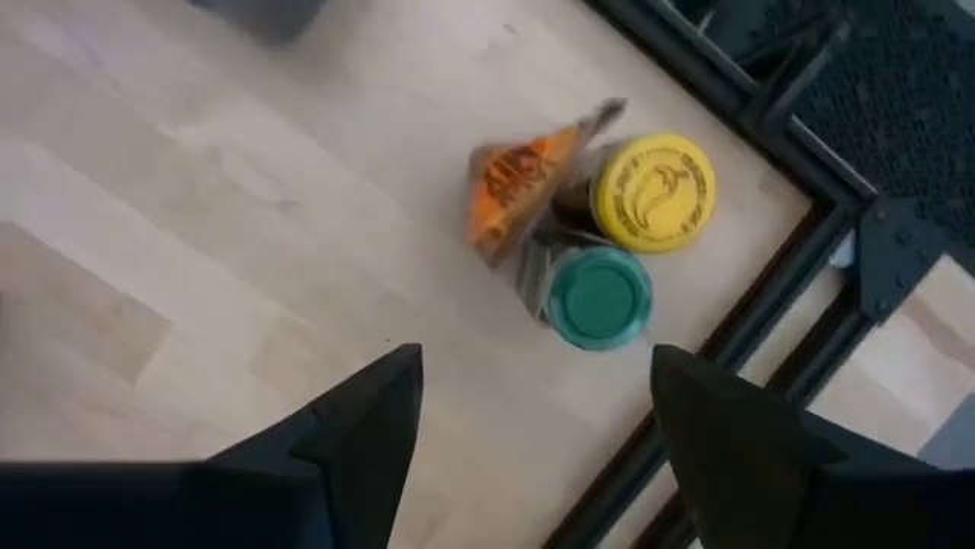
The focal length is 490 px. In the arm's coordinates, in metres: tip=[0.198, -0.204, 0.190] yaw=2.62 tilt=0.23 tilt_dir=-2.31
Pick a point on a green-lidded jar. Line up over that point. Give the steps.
Green-lidded jar: at (584, 282)
Where the gripper would land: (491, 264)
Gap right in the picture ≈ 0.032 m
Gap up in the picture ≈ 0.005 m, ignoring height (the point only appears below the landing spot because of the viewpoint)
Picture right, in the arm's axes = (cos(yaw), sin(yaw)) = (cos(2.62), sin(2.62)) = (-0.867, 0.498)
Picture up, in the arm's axes = (-sin(yaw), cos(yaw)) = (-0.498, -0.867)
Move = gap right * picture right + gap up * picture up = 0.032 * (-0.867, 0.498) + 0.005 * (-0.498, -0.867) = (-0.030, 0.012) m
Target = tip + move = (0.198, -0.204) + (-0.030, 0.012) = (0.168, -0.192) m
Distance to move = sqrt((-0.030)^2 + 0.012^2) = 0.032 m
Already lined up (within 0.02 m)? 0.032 >= 0.02, so no
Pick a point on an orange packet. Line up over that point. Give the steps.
Orange packet: at (520, 173)
Where the gripper would land: (491, 264)
Gap right in the picture ≈ 0.011 m
Gap up in the picture ≈ 0.051 m
Picture right, in the arm's axes = (cos(yaw), sin(yaw)) = (cos(2.62), sin(2.62)) = (-0.867, 0.498)
Picture up, in the arm's axes = (-sin(yaw), cos(yaw)) = (-0.498, -0.867)
Move = gap right * picture right + gap up * picture up = 0.011 * (-0.867, 0.498) + 0.051 * (-0.498, -0.867) = (-0.035, -0.039) m
Target = tip + move = (0.198, -0.204) + (-0.035, -0.039) = (0.163, -0.243) m
Distance to move = sqrt((-0.035)^2 + (-0.039)^2) = 0.052 m
Already lined up (within 0.02 m)? 0.052 >= 0.02, so no
